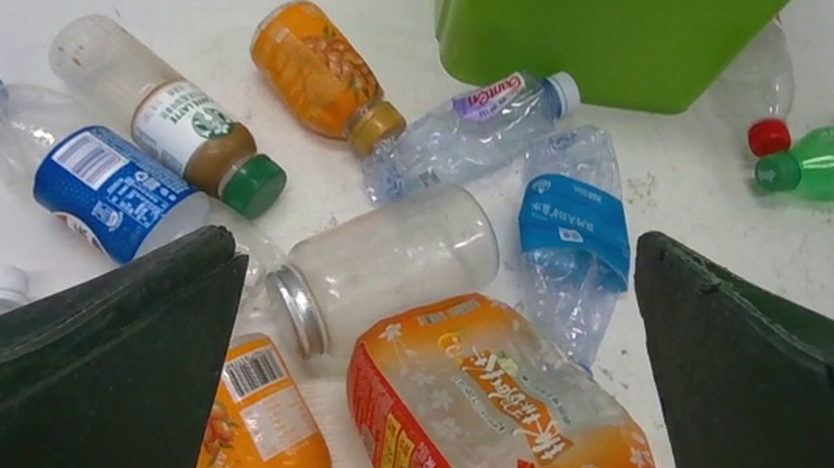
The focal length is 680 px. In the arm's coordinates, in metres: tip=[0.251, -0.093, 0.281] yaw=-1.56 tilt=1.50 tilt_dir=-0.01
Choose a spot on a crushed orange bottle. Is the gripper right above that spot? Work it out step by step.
Crushed orange bottle: at (316, 70)
Going straight down, the gripper lands at: (335, 458)
Offset right in the picture ~ -0.041 m
Offset up in the picture ~ 0.240 m
Picture right, in the arm's axes = (cos(yaw), sin(yaw)) = (cos(-1.56), sin(-1.56)) = (0.011, -1.000)
Picture up, in the arm's axes = (-sin(yaw), cos(yaw)) = (1.000, 0.011)
Move = offset right * picture right + offset up * picture up = -0.041 * (0.011, -1.000) + 0.240 * (1.000, 0.011) = (0.240, 0.044) m
Target = tip + move = (0.251, -0.093) + (0.240, 0.044) = (0.491, -0.049) m
Length of the move = sqrt(0.240**2 + 0.044**2) = 0.244 m
Lined up (within 0.02 m)? 0.244 >= 0.02, so no
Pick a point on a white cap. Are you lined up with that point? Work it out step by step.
White cap: at (564, 83)
Going straight down, the gripper lands at: (335, 458)
Offset right in the picture ~ 0.140 m
Offset up in the picture ~ 0.275 m
Picture right, in the arm's axes = (cos(yaw), sin(yaw)) = (cos(-1.56), sin(-1.56)) = (0.011, -1.000)
Picture up, in the arm's axes = (-sin(yaw), cos(yaw)) = (1.000, 0.011)
Move = offset right * picture right + offset up * picture up = 0.140 * (0.011, -1.000) + 0.275 * (1.000, 0.011) = (0.277, -0.137) m
Target = tip + move = (0.251, -0.093) + (0.277, -0.137) = (0.528, -0.230) m
Length of the move = sqrt(0.277**2 + (-0.137)**2) = 0.309 m
Lined up (within 0.02 m)? 0.309 >= 0.02, so no
